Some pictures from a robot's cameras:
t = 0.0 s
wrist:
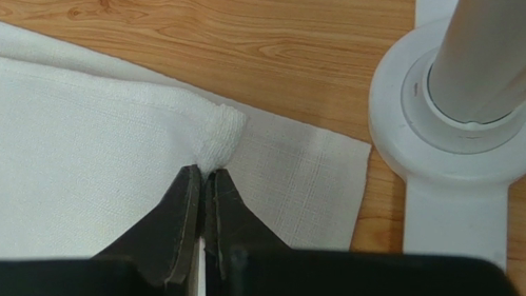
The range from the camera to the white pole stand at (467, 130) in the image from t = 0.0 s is 13.4 cm.
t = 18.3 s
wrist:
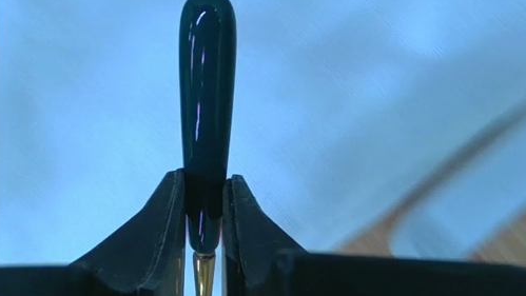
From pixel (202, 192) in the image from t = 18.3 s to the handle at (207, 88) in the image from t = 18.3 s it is 3.2 cm.
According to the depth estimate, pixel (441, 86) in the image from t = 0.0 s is 12.3 cm from the camera.
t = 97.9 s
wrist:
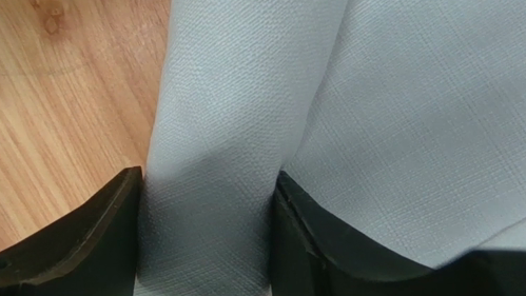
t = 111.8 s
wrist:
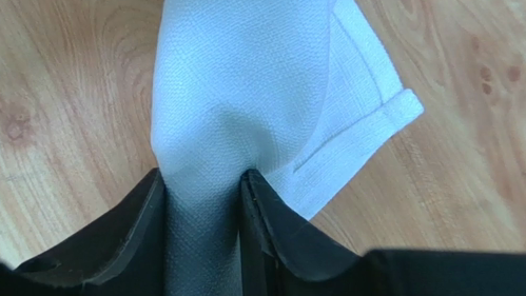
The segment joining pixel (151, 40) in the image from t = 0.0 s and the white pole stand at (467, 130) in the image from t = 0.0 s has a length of 14.9 cm.
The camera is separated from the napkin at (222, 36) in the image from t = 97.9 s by 11.8 cm.
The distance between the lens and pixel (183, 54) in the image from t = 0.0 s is 21.3 cm.
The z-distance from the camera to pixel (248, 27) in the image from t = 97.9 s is 11.7 cm.
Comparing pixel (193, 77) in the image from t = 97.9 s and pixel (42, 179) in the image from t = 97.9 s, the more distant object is pixel (42, 179) in the image from t = 97.9 s.
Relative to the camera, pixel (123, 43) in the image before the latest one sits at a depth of 14.8 cm.
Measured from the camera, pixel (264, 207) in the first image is 18.9 cm away.
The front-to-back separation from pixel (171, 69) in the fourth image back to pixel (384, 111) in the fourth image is 4.0 cm.
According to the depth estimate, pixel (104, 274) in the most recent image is 6.4 cm from the camera.
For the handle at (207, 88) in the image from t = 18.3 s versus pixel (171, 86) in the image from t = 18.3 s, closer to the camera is the handle at (207, 88) in the image from t = 18.3 s.
